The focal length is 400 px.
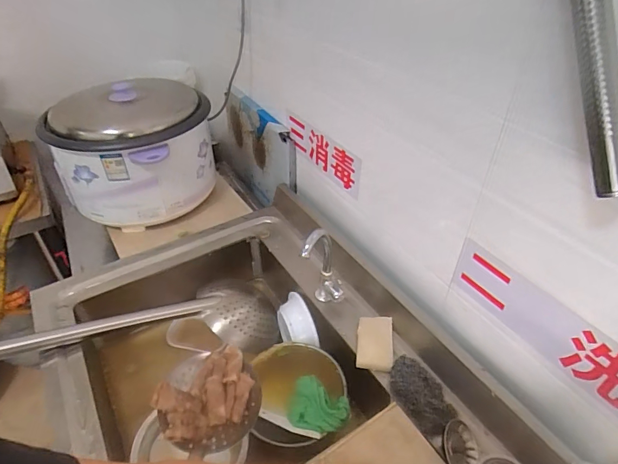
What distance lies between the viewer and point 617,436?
0.49m

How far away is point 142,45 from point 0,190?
0.67 m

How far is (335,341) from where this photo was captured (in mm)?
804

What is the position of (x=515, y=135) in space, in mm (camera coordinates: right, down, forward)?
(245, -115, 480)

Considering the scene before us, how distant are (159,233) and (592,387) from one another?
0.88 metres

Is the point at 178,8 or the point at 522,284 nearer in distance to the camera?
the point at 522,284

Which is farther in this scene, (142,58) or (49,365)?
(142,58)

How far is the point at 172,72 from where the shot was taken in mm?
1412

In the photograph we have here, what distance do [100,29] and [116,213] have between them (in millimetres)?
882

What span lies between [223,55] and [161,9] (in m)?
0.28

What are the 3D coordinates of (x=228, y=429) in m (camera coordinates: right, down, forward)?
(-0.113, 0.276, 0.565)

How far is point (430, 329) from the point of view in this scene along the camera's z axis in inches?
28.60

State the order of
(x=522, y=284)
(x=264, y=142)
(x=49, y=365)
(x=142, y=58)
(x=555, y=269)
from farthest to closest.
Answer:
(x=142, y=58) → (x=264, y=142) → (x=49, y=365) → (x=522, y=284) → (x=555, y=269)

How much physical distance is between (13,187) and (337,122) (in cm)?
87.0

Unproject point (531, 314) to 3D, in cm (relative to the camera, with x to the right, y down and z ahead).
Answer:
(30.2, 11.1, 54.9)

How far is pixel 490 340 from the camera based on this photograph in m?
0.64

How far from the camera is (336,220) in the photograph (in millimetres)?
919

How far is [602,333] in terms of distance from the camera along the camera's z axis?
1.531 ft

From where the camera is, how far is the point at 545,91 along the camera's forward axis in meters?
0.43

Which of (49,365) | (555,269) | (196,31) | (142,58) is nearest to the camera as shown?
(555,269)

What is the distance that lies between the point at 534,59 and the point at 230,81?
96.8 cm

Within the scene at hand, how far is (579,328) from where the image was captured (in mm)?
490
